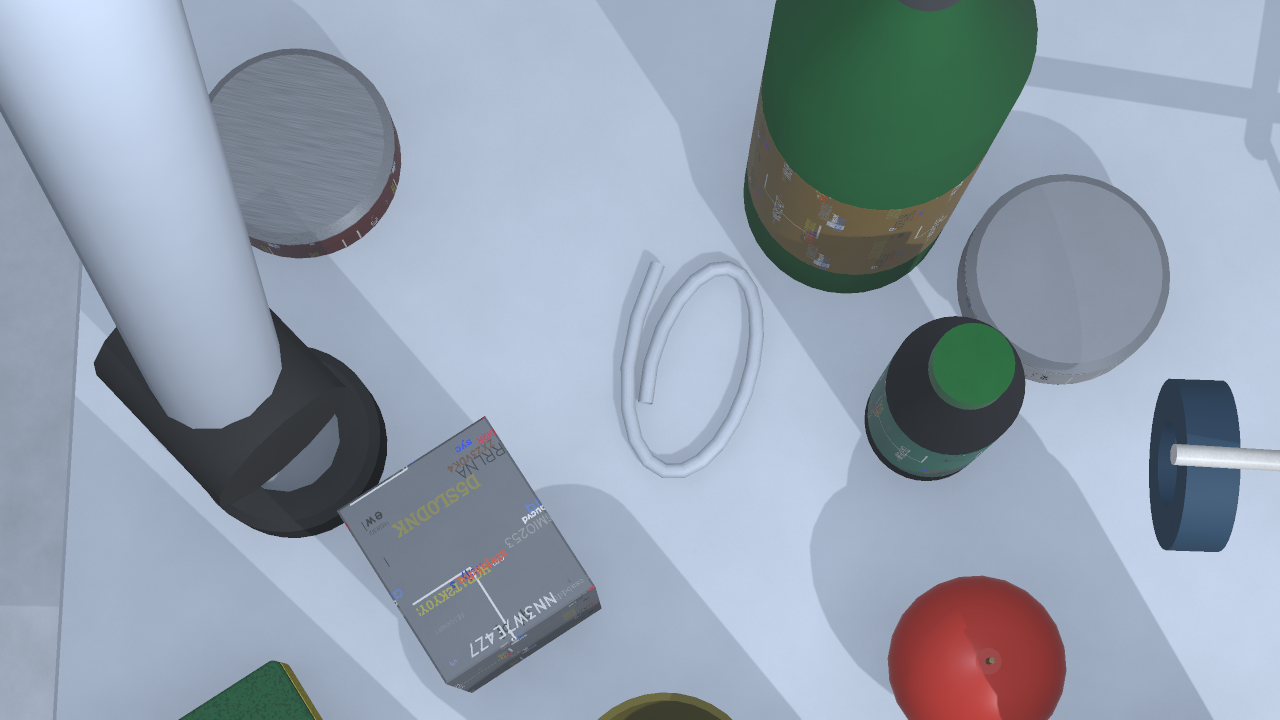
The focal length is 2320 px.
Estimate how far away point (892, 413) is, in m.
0.892
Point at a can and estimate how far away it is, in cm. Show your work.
Location: (306, 150)
Edge pixels: (284, 49), (341, 249)
Size in the image = √((341 − 284)² + (249 − 49)²) = 208 px
Physical size ≈ 8.7 cm
Depth = focal length × physical size ÷ size in the image = 2320 × 8.7 ÷ 208 = 97.0 cm
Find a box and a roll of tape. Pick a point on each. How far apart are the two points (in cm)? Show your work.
Box: pixel (471, 558), depth ≈ 84.2 cm
Roll of tape: pixel (1193, 491), depth ≈ 82.3 cm
Difference in the image plane ≈ 25.9 cm
Depth difference = 84.2 − 82.3 = 1.9 cm
Distance = √(difference in the image plane² + depth difference²) = √(25.9² + 1.9²) = 26.0 cm
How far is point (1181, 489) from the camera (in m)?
0.830
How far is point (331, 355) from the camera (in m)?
0.988
